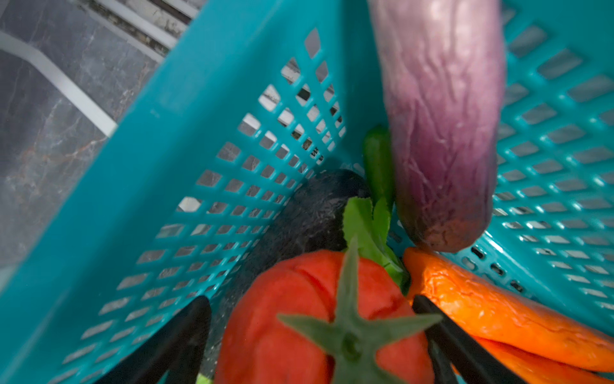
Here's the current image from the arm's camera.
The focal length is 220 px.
Could you work out the full three-part move from my fingertips to the purple eggplant (millimeters)? Reply in plain English.
Answer:
I'd say 38 mm right, 72 mm up and 2 mm back.
What lateral offset do the fingertips have to make up to be aligned with the red tomato (millimeters)? Reply in plain English.
Answer:
Roughly 8 mm left for the red tomato.
From what the wrist cam shows, up or down to be dead-on the red tomato? Reply in plain English.
Answer:
In the picture, up.
Tell me how much farther the gripper must advance to line up with the carrot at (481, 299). (Unit: millimeters) Reply in plain English.
Answer:
Around 11 mm to go.
How far does the carrot sit to either side of the jaws (millimeters)? Reply in plain English.
Answer:
About 88 mm right.
Find the distance between the red tomato and the camera. (Unit: millimeters) Reply in plain English.
Answer:
The red tomato sits about 70 mm away.
